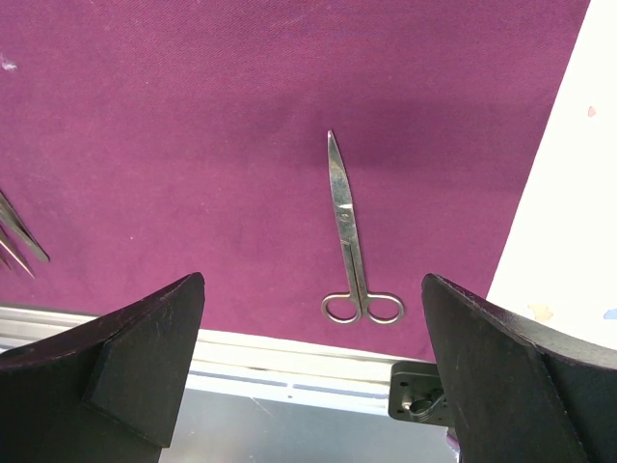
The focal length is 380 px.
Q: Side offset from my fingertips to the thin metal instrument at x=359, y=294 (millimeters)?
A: right 28 millimeters
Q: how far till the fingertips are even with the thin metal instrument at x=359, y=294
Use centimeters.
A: 4.4 centimeters
